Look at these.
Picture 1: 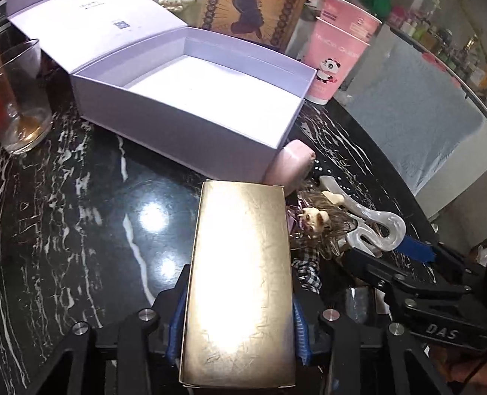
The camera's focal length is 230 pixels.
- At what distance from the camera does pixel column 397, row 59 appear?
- Approximately 58.9 cm.
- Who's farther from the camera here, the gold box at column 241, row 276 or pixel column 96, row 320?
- That's pixel column 96, row 320.
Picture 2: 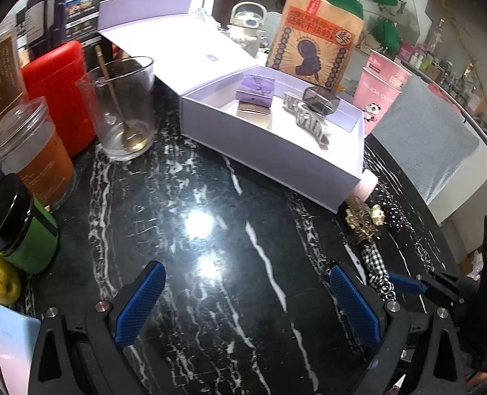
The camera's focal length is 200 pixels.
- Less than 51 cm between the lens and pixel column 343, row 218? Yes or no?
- yes
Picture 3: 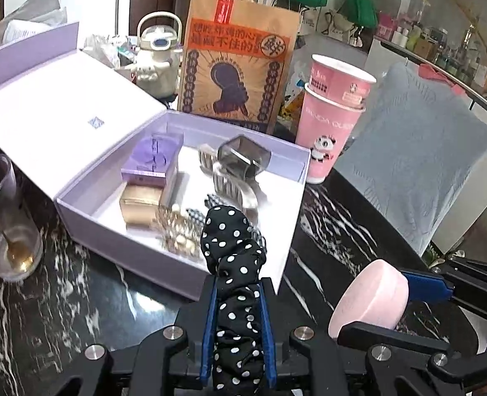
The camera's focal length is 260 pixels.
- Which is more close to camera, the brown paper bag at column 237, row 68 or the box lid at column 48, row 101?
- That would be the box lid.
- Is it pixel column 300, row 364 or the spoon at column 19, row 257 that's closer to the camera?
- Pixel column 300, row 364 is nearer the lens.
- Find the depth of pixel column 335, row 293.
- It's 24.5 cm away.
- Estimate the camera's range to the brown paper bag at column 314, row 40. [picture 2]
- Around 28.3 cm.
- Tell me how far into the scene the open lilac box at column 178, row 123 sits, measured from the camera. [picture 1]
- Approximately 16.6 cm.
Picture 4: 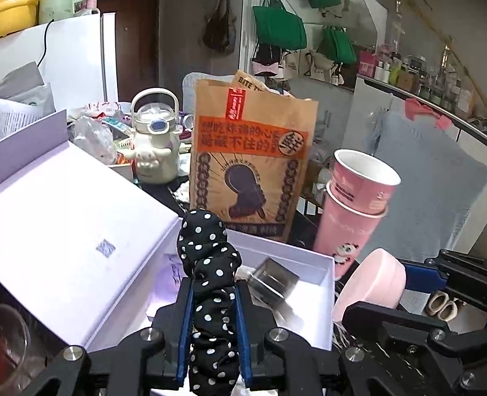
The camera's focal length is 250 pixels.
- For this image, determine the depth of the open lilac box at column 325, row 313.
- Roughly 26.2 cm from the viewpoint.
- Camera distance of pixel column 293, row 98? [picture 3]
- It's 201.2 cm away.
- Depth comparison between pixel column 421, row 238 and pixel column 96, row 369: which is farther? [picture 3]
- Pixel column 421, row 238 is more distant.
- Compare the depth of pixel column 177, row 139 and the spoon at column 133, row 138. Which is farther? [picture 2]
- I think pixel column 177, row 139.
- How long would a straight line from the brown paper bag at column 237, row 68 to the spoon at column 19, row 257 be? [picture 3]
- Roughly 35.2 cm in a straight line.
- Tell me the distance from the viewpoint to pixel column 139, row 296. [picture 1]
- It's 13.0 cm away.
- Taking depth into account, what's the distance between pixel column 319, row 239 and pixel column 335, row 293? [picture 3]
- Close to 7.3 cm.
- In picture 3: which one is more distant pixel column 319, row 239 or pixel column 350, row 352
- pixel column 319, row 239
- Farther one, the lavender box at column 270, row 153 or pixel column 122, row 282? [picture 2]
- The lavender box at column 270, row 153 is deeper.
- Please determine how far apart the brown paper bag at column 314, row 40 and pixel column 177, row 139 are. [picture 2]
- The distance is about 31.2 cm.
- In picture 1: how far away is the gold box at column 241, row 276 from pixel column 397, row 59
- Somewhere around 93.6 cm.
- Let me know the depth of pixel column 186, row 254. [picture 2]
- It's about 16.6 cm away.
